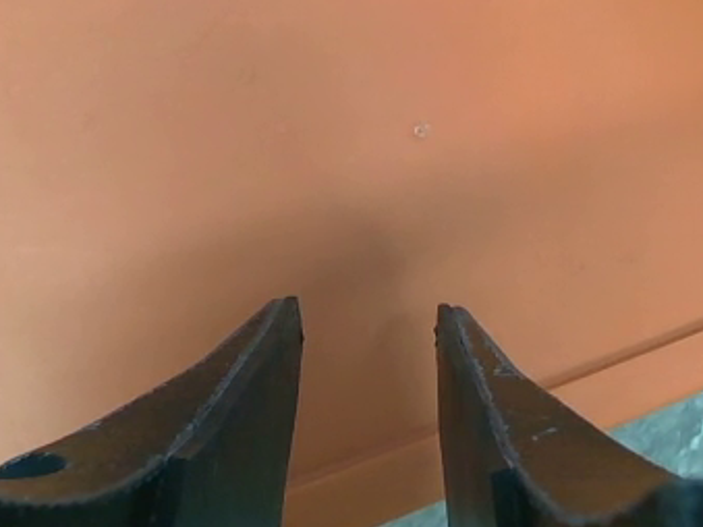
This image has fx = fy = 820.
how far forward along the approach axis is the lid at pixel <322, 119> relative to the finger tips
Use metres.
about 0.054 m
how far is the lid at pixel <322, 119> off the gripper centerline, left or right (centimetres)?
left 1.2 cm
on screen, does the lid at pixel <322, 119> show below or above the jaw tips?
above
